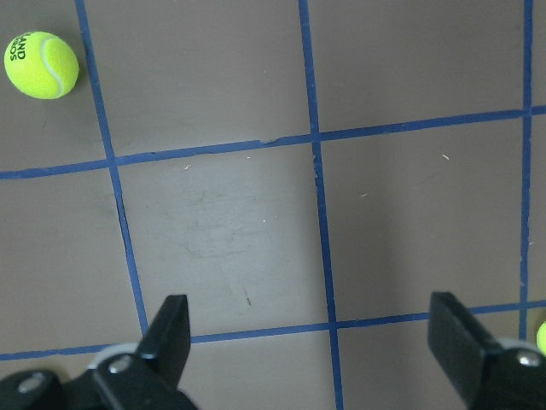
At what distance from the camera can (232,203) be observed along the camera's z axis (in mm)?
475

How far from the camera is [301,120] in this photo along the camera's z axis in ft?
1.49

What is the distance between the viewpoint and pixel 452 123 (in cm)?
45.2

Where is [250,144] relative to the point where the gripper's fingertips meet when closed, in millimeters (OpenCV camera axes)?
(-45, -106, 300)

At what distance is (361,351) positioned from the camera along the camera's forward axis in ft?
1.69

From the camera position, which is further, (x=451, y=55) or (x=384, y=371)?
(x=384, y=371)

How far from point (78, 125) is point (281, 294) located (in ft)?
1.02

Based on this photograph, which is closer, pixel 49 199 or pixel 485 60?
pixel 485 60

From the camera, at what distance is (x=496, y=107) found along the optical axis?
44.8 cm

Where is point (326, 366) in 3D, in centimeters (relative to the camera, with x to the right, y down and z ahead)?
(6.1, 21.3, 52.0)

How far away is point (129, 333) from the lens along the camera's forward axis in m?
0.51

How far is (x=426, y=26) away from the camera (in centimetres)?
43.1

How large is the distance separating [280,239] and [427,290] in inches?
7.69

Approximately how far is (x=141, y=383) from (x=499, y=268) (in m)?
0.50

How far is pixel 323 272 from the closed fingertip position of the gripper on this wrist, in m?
0.34

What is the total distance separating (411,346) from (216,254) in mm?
277

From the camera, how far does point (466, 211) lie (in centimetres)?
47.4

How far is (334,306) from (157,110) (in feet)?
1.04

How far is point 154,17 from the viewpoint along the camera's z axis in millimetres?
431

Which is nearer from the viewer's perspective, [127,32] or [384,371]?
[127,32]

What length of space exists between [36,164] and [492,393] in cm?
51.3

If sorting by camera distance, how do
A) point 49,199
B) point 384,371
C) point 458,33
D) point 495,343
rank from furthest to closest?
point 384,371, point 49,199, point 458,33, point 495,343

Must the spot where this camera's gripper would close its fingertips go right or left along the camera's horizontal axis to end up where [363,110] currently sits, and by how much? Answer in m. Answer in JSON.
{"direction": "right", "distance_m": 0.082}

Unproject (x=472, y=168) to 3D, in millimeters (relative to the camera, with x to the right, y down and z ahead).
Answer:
(224, -41, 464)

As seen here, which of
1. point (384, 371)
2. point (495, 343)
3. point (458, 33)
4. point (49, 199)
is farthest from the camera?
point (384, 371)

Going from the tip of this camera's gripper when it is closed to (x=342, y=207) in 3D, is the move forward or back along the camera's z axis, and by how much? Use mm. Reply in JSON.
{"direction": "forward", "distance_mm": 316}

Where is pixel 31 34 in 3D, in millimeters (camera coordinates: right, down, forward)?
(-245, -166, 390)
